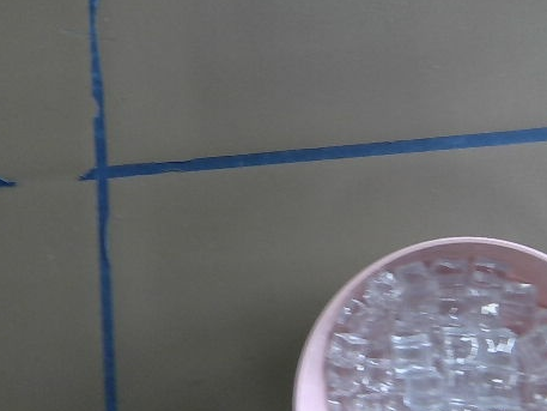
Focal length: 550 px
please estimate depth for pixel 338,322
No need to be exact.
369 mm
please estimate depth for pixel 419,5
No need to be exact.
418 mm
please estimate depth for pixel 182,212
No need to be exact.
448 mm
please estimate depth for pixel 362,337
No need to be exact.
372 mm
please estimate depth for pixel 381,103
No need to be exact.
422 mm
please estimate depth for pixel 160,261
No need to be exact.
451 mm
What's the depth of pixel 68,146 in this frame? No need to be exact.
465 mm
